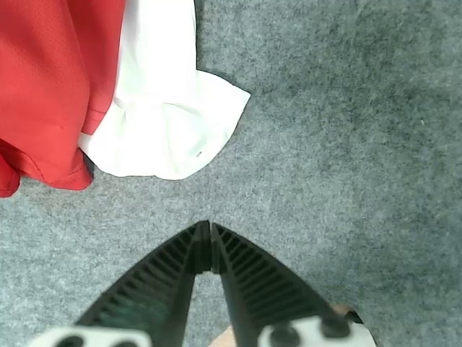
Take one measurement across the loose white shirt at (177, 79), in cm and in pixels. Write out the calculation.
Actual span ~ 9.7 cm
Edges: (143, 176), (196, 27)
Apparent span = sqrt((196 - 143)**2 + (176 - 27)**2) = 158 px
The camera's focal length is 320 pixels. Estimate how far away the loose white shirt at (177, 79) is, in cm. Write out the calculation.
Distance = focal length * actual span / apparent span = 320 * 9.7 / 158 = 19.6 cm
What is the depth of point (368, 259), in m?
0.23
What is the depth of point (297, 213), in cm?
22.9
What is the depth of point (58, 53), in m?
0.15
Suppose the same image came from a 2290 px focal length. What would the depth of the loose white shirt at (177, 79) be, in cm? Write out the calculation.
Distance = focal length * actual span / apparent span = 2290 * 9.7 / 158 = 140.6 cm
